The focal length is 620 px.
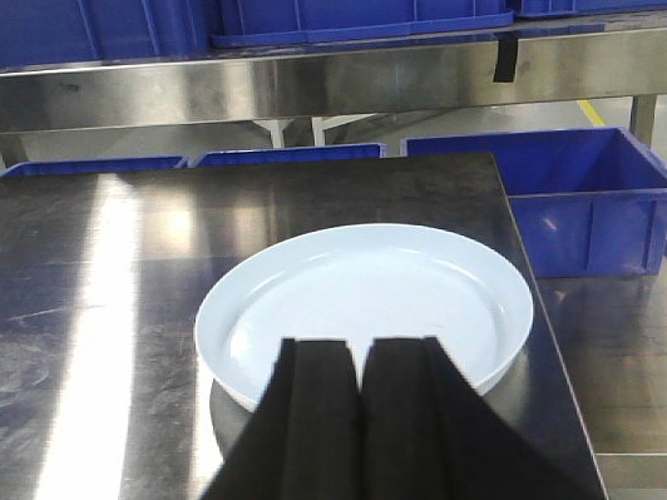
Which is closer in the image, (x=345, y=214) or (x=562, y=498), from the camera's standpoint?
(x=562, y=498)

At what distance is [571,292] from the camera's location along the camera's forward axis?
44.21 inches

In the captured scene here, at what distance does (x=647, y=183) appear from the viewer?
1.14 meters

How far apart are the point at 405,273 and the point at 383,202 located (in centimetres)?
12.4

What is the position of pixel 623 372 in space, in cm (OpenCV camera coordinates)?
(42.7, 18.0, 91.7)

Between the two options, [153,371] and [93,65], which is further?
[93,65]

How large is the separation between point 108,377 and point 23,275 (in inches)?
6.19

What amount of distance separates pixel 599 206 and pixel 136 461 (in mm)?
981

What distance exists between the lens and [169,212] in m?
0.53

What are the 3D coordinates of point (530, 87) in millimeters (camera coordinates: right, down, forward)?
(180, -149, 554)

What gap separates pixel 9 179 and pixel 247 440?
62.2 centimetres

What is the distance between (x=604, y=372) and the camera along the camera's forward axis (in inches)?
36.33

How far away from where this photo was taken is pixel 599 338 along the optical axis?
3.270ft

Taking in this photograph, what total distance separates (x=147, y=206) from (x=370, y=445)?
0.49 metres

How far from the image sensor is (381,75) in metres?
0.56

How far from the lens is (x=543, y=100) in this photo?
1.832ft

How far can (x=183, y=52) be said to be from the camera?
0.66m

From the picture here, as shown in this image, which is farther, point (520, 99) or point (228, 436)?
point (520, 99)

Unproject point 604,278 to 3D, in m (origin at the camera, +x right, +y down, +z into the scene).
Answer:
(0.505, 0.053, 1.149)

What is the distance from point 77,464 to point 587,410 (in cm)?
73.9

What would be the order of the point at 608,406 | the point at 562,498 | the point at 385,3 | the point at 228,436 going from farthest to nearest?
the point at 608,406
the point at 385,3
the point at 228,436
the point at 562,498

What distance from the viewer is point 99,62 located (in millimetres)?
606

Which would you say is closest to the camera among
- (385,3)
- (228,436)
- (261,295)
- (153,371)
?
(228,436)
